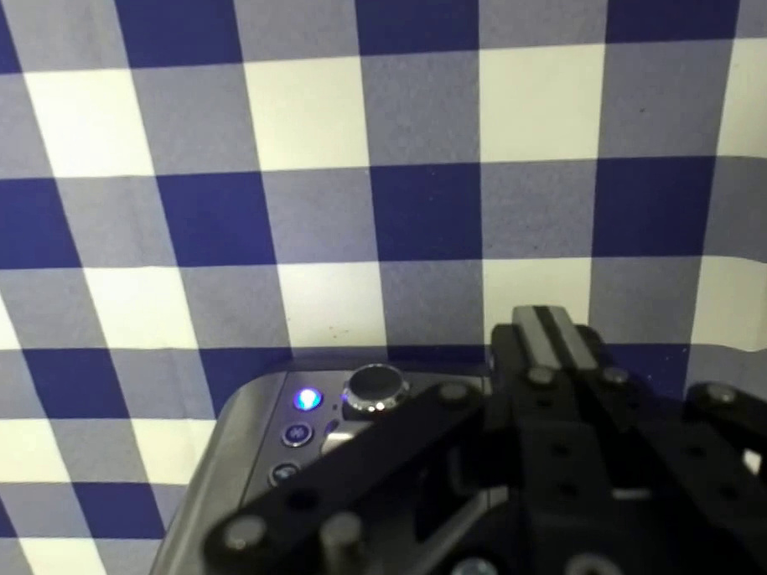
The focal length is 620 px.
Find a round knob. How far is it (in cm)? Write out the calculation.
Position in the image: (378, 387)
Edges: (343, 398), (404, 379)
Apparent size = √((404 − 343)² + (398 − 379)²) = 64 px
True size ≈ 2.3 cm
Depth = focal length × true size ÷ apparent size = 620 × 2.3 ÷ 64 = 22.3 cm
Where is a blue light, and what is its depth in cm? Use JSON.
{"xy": [308, 398], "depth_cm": 23.6}
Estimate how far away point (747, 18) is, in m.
0.203
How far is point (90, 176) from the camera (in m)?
0.248
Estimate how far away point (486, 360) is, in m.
0.268
